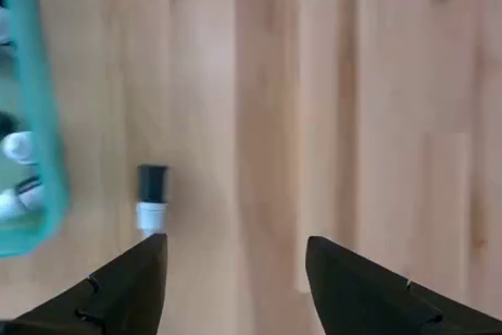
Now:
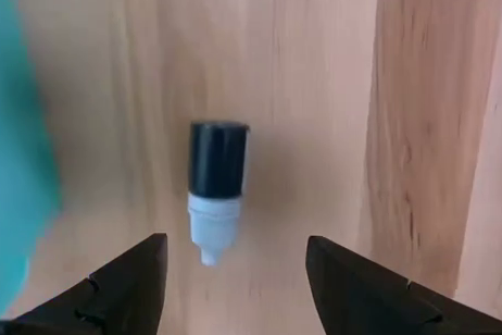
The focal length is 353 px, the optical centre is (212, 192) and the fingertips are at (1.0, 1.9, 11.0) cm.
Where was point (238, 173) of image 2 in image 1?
[163, 191]
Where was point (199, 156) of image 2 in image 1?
[142, 181]
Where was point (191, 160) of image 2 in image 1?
[138, 184]
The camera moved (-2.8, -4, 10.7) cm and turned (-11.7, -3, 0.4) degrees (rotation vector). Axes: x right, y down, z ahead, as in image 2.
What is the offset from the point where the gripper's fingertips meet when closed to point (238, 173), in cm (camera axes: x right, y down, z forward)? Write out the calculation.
Match in image 1: (163, 191)
Lens distortion: small
With the camera's turn undone = (163, 191) rotated by (11.7, 3, -0.4) degrees = (181, 118)
Shift in x = 181 - 238 = -57 px
Pixels from centre = 181 - 212 = -31 px
Depth = (focal length · move right - pixels from centre · move ahead) / shift = (353 · (-2.8) - (-31) · 10.7) / (-57) = (-988.4 - (-331.7)) / (-57) = -656.7 / (-57) = 11.5 cm
Right of the camera = (x - centre x) · depth / focal length = (238 - 212) · 11.5 / 353 = 0.8 cm
Down from the camera = (y - centre y) · depth / focal length = (173 - 192) · 11.5 / 353 = -0.6 cm
From the fingertips = (right, down, depth) - fingertips = (0.8, -0.6, 11.5) - (1.0, 1.9, 11.0) = (-0.2, -2.5, 0.5) cm
Is that point where the fingertips would close? no
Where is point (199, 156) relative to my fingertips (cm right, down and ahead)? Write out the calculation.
Match in image 1: (142, 181)
Lens distortion: small
With the camera's turn undone = (142, 181) rotated by (11.7, 3, -0.4) degrees = (159, 108)
Shift in y = 108 - 156 = -48 px
Pixels from centre = 108 - 192 = -84 px
Depth = (focal length · move down - pixels from centre · move ahead) / shift = (353 · (-4) - (-84) · 10.7) / (-48) = (-1412 - (-898.8)) / (-48) = -513.2 / (-48) = 10.7 cm
Right of the camera = (x - centre x) · depth / focal length = (199 - 212) · 10.7 / 353 = -0.4 cm
Down from the camera = (y - centre y) · depth / focal length = (156 - 192) · 10.7 / 353 = -1.1 cm
From the fingertips = (right, down, depth) - fingertips = (-0.4, -1.1, 10.7) - (1.0, 1.9, 11.0) = (-1.4, -3.0, -0.3) cm
Is that point where the fingertips would close? no
